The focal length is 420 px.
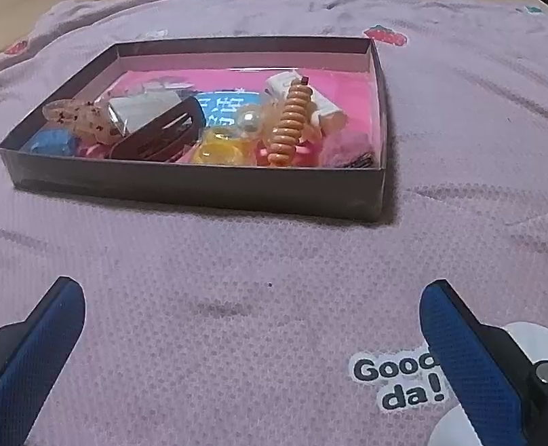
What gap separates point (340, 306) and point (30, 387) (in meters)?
0.170

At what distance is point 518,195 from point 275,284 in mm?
181

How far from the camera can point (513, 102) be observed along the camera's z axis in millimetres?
347

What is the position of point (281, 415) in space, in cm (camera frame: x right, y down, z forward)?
(0.5, 9.1, 18.1)

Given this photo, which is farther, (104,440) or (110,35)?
(110,35)

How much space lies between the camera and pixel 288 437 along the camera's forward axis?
0.174m

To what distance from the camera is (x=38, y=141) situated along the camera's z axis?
31.0 centimetres

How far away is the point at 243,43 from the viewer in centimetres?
42.0

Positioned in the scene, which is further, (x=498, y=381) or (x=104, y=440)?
(x=104, y=440)

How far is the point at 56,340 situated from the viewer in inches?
3.58

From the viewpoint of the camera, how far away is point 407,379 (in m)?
0.187

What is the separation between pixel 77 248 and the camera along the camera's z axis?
25.8 centimetres

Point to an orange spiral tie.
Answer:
(290,123)

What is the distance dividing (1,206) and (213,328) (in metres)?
0.215

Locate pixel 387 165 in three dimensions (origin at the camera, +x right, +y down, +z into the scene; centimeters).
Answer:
(8.3, -4.1, 29.4)

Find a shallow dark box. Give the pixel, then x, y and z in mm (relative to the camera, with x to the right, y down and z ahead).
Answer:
(202,193), at (-47, -19, 270)

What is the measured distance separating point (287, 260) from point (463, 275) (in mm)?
104

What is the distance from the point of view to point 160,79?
0.432 metres

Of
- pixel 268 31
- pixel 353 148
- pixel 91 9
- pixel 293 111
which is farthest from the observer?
pixel 91 9
